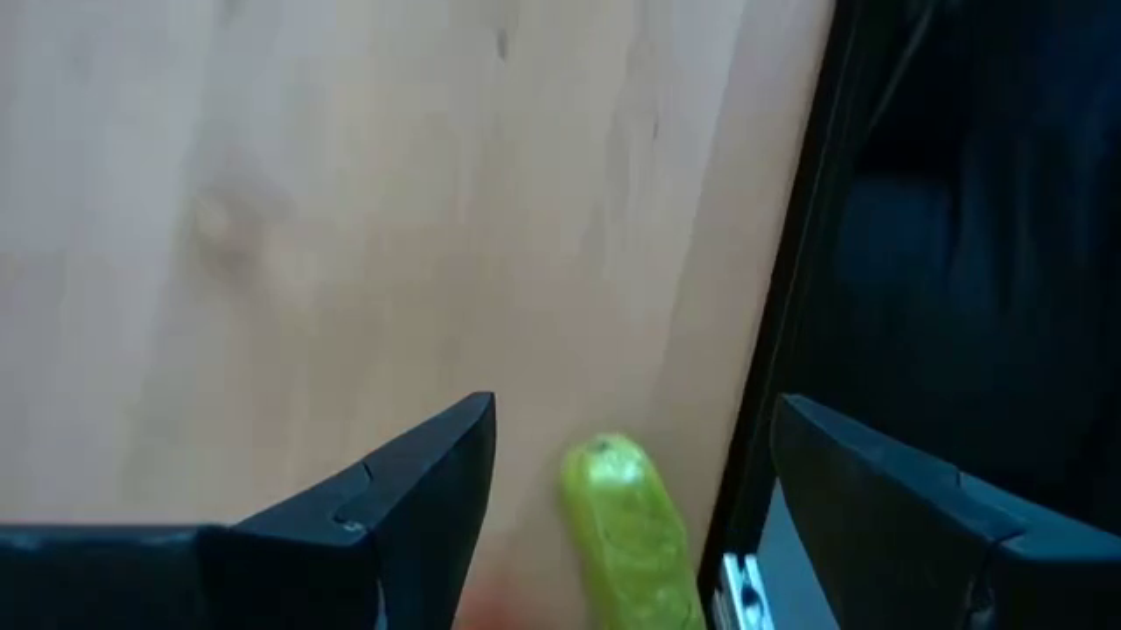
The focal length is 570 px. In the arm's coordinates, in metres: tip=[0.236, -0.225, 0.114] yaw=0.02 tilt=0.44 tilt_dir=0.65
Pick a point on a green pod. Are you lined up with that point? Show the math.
Green pod: pixel (624, 518)
Where the gripper would land: (477, 341)
Error right in the picture ≈ 0.050 m
Error up in the picture ≈ -0.067 m
Picture right, in the arm's axes = (cos(yaw), sin(yaw)) = (cos(0.02), sin(0.02)) = (1.000, 0.020)
Picture up, in the arm's axes = (-sin(yaw), cos(yaw)) = (-0.020, 1.000)
Move = error right · picture right + error up · picture up = 0.050 · (1.000, 0.020) + (-0.067) · (-0.020, 1.000) = (0.051, -0.066) m
New position = tip + move = (0.236, -0.225) + (0.051, -0.066) = (0.287, -0.291) m
Length of the move = √(0.051² + (-0.066)²) = 0.083 m
Lined up (within 0.02 m)? 0.083 ≥ 0.02, so no
